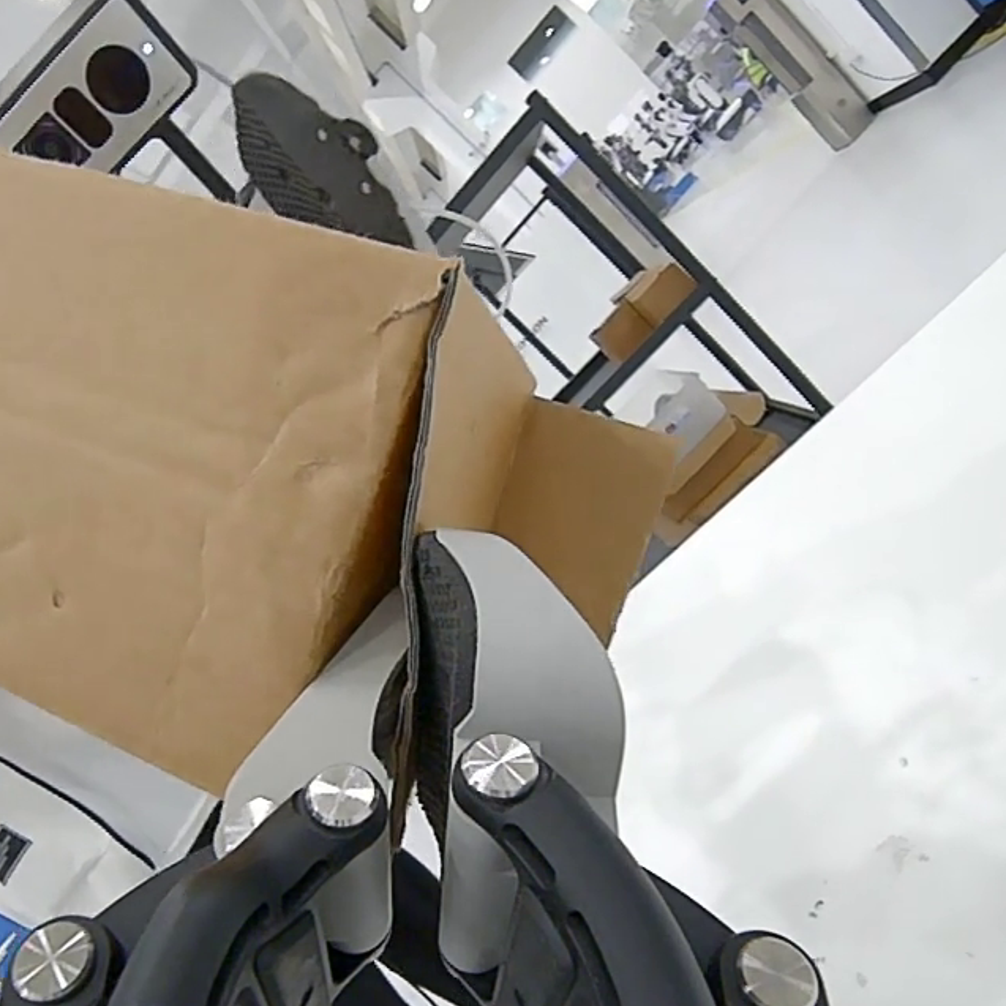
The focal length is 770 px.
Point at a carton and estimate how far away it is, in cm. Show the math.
Position in the image: (190, 427)
Edges: (203, 789), (341, 236)
Size in pixels = sqrt((341 - 203)**2 + (789 - 236)**2) = 570 px
True size ~ 8.3 cm
Distance from the camera = focal length * true size / size in pixels = 770 * 8.3 / 570 = 11.2 cm
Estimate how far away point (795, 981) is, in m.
0.069
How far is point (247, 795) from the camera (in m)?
0.090
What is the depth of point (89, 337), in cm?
11.5
